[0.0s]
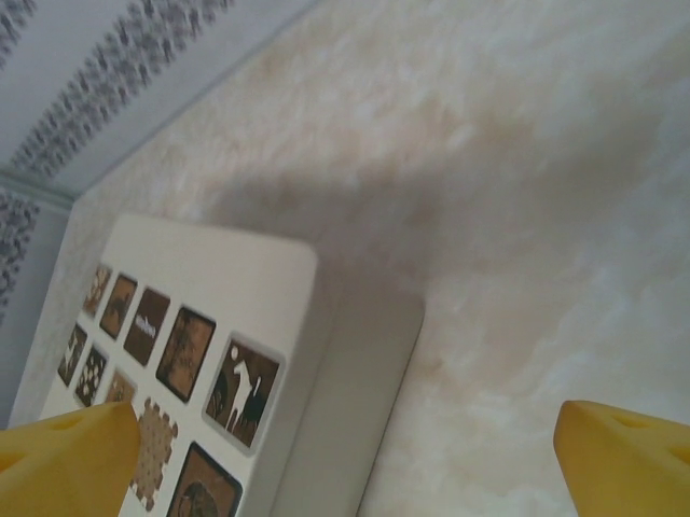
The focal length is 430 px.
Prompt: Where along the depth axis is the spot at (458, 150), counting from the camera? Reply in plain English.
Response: Its depth is about 9.5 inches.

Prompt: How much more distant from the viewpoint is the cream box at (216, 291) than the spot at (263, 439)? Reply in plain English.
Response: Around 1.9 inches deeper.

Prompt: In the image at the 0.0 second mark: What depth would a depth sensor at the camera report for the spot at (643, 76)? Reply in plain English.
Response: It's roughly 7.4 inches from the lens.

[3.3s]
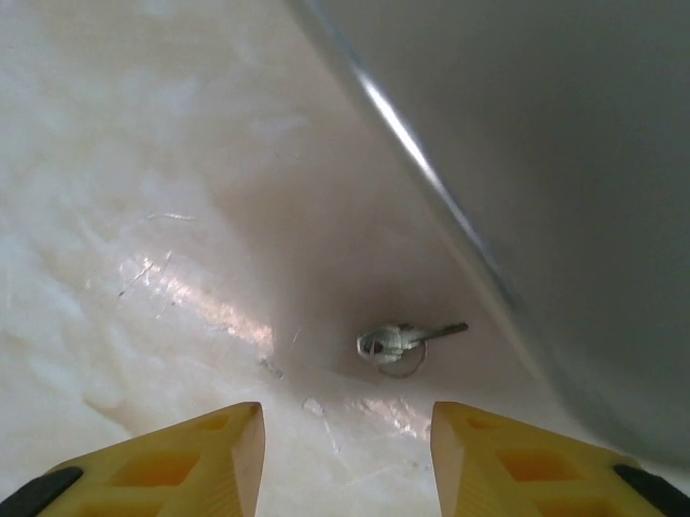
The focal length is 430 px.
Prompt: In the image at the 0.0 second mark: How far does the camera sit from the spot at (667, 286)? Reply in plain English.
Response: Close to 6.2 inches.

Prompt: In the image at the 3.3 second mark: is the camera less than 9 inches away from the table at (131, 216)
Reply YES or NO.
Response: YES.

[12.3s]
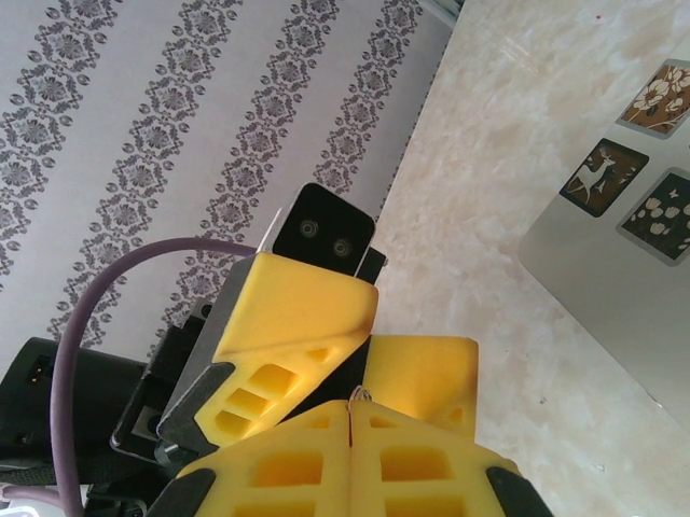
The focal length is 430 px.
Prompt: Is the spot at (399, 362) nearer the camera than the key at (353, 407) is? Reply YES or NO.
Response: NO.

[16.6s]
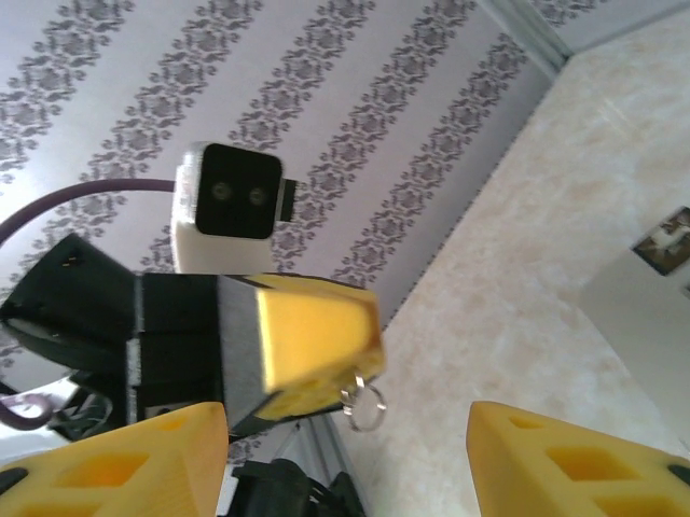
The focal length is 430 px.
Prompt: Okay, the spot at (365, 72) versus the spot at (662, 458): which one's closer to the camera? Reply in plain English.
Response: The spot at (662, 458), it seems.

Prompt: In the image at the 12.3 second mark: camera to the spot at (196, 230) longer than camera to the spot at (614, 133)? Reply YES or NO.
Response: YES.

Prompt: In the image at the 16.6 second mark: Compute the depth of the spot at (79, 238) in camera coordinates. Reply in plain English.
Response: About 9.2 inches from the camera.

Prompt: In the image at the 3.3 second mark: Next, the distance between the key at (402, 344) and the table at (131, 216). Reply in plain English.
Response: 3.4 inches

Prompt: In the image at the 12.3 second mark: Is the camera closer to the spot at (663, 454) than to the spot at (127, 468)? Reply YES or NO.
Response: NO.

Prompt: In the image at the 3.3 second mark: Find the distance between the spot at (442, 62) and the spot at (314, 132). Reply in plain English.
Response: I'd say 1.5 inches.

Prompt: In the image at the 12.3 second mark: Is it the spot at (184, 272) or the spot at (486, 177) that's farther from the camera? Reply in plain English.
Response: I think the spot at (184, 272).

